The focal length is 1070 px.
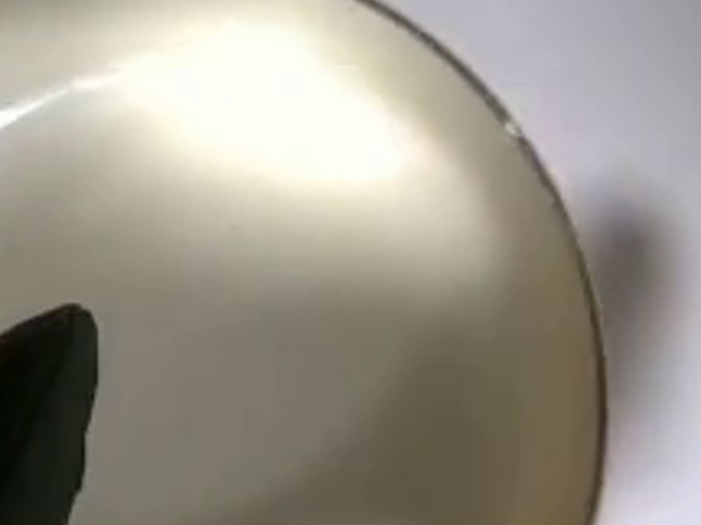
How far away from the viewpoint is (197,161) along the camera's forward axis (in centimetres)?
18.5

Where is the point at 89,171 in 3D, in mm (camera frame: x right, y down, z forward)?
(-44, -15, 186)

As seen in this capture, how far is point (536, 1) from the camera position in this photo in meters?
0.197

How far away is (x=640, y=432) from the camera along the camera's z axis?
17.6 centimetres

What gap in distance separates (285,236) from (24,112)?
48 mm

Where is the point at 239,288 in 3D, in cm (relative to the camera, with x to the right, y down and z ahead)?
(-1.9, 0.5, 18.4)

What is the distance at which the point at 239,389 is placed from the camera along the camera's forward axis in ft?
0.596

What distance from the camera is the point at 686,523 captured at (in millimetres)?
172

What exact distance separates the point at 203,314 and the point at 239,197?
0.068ft

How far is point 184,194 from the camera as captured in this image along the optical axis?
0.609 ft

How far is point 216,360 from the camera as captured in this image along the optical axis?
0.183 meters

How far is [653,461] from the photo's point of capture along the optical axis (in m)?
0.175

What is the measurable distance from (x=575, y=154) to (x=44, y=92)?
0.091 meters

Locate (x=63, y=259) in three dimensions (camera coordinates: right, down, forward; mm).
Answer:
(-48, 0, 186)

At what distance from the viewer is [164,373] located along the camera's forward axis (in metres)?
0.183

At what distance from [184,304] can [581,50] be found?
0.084 meters
